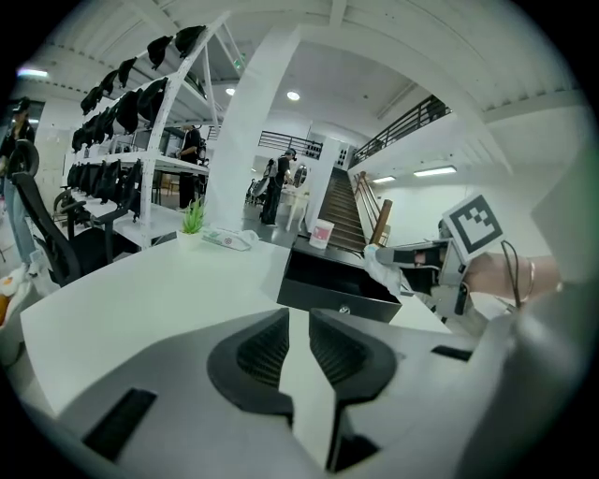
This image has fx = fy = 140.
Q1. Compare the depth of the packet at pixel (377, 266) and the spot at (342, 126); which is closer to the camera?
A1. the packet at pixel (377, 266)

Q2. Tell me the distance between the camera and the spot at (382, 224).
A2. 288 cm

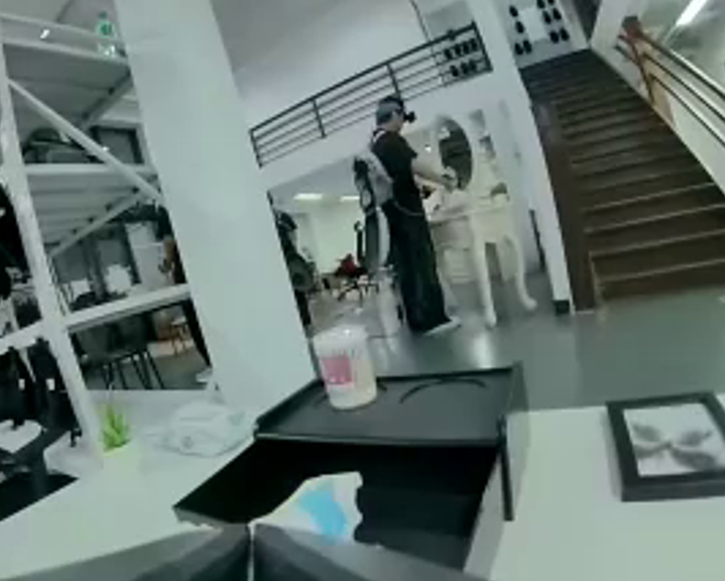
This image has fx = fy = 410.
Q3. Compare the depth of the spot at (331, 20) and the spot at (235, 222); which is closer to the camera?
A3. the spot at (235, 222)

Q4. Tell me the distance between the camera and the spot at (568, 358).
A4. 203 cm

